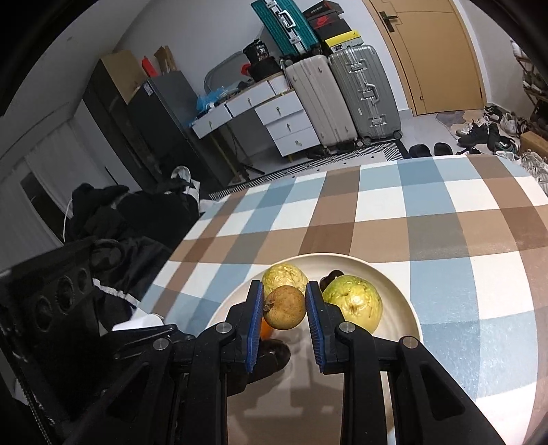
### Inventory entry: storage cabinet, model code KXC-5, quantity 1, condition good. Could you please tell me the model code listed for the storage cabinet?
The model code listed for the storage cabinet is KXC-5.

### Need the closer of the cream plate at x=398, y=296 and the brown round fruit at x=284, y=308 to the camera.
the brown round fruit

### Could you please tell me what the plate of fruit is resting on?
The plate is resting on a table with a checked surface.

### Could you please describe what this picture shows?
A black two-fingered gripper holds a round brown fruit over a pale plate with other fruit on a checked table, with suitcases, white drawers, shoes and a wooden door in the background.

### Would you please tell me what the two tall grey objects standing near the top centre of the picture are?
They are suitcases.

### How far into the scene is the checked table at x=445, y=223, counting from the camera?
18.7 cm

